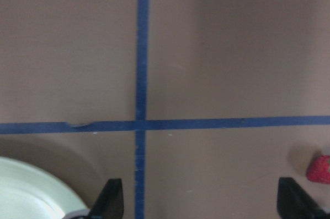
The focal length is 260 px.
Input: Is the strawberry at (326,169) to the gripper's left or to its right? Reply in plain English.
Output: My answer: right.
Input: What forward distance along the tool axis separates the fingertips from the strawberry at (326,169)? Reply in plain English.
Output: 97mm in the pointing direction.
